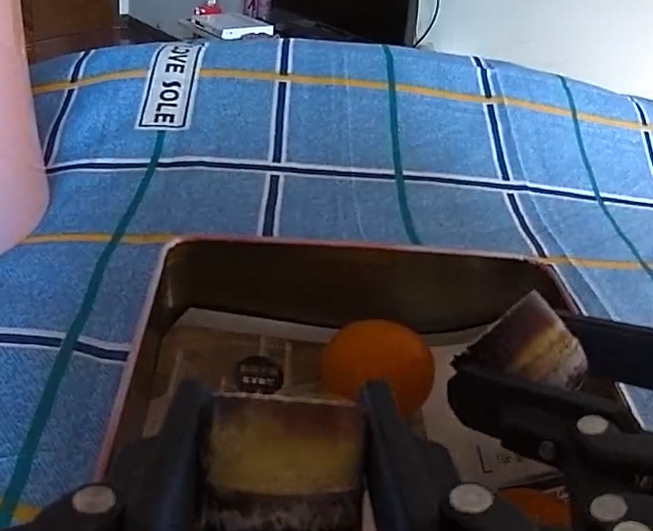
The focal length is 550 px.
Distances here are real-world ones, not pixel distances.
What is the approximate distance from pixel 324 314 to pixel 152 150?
0.605 feet

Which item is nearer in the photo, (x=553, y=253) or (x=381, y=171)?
(x=553, y=253)

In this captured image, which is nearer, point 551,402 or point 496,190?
point 551,402

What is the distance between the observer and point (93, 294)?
226mm

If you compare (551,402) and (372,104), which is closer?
(551,402)

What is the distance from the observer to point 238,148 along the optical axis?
339mm

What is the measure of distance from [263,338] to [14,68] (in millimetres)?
187

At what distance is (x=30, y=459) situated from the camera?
15.4cm

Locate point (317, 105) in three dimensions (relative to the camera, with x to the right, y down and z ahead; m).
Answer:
(-0.005, -0.109, 0.362)

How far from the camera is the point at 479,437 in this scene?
0.614ft

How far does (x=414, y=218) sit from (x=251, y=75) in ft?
0.51

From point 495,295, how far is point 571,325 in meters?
0.05

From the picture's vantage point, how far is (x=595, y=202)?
0.36 metres

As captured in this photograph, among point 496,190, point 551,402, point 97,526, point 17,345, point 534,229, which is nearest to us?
point 97,526

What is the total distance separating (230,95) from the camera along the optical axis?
35.6cm

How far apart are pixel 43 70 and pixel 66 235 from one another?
184 mm

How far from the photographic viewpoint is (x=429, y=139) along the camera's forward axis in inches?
14.37

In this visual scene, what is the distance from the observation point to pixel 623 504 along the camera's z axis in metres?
0.08

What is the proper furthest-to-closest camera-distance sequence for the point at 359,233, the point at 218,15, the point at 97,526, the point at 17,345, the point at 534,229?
1. the point at 218,15
2. the point at 534,229
3. the point at 359,233
4. the point at 17,345
5. the point at 97,526

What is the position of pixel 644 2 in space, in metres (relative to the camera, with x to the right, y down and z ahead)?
(0.799, -0.638, 1.069)

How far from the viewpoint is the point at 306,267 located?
203mm

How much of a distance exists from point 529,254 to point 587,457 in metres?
0.21

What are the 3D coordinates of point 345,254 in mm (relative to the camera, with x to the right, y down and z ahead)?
(7, -4, 201)
